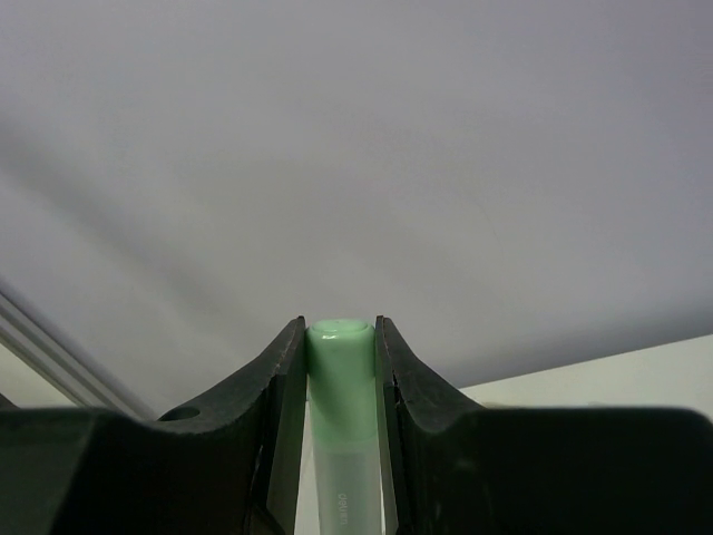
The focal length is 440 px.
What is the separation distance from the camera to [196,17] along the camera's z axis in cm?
31.7

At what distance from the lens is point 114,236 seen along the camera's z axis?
0.465 m

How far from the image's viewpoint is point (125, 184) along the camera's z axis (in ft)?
1.379

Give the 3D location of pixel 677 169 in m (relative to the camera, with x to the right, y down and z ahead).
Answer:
(0.225, -0.071, 0.307)

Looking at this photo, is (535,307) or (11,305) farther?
(11,305)

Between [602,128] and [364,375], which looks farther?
[602,128]

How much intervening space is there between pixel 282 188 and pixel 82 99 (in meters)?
0.187

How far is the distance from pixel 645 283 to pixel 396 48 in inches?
10.83

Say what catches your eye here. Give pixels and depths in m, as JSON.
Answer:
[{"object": "pale green highlighter", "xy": [340, 383], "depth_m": 0.136}]

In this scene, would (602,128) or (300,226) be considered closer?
(602,128)

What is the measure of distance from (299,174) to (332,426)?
0.272m

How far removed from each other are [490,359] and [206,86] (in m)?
0.362

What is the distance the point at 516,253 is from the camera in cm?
37.3

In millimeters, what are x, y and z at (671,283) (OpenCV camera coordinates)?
(256, 11, 357)

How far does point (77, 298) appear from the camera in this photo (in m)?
0.540

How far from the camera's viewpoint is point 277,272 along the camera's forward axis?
17.56 inches

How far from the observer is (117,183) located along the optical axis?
0.421 metres

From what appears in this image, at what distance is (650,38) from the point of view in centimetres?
26.7
